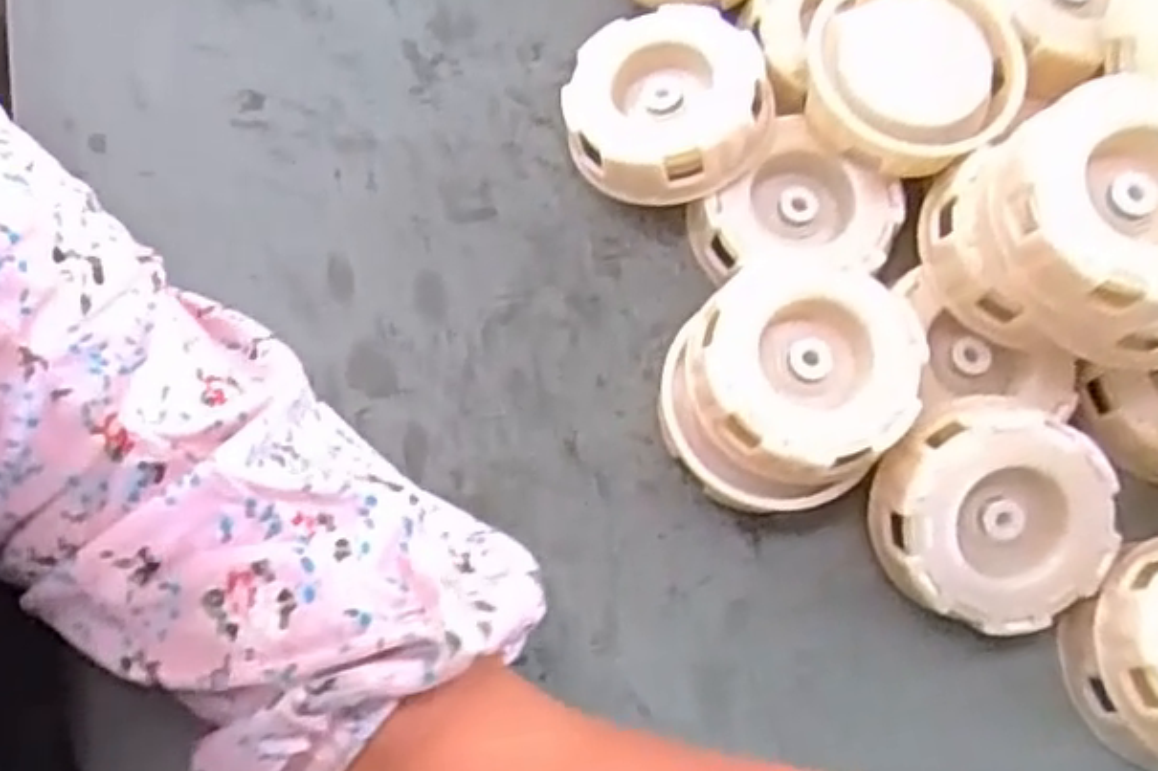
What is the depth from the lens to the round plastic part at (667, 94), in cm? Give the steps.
Edges: (560, 106), (774, 106)
Actual size across the view: about 6.6 cm
Size in pixels = 774 - 560 = 214 px
Focal length: about 1160 px
Depth = focal length * actual size / size in pixels = 1160 * 6.6 / 214 = 35.8 cm
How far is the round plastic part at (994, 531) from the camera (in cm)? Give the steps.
Edges: (867, 516), (1117, 516)
Actual size across the view: about 6.8 cm
Size in pixels = 1117 - 867 = 250 px
Depth = focal length * actual size / size in pixels = 1160 * 6.8 / 250 = 31.6 cm
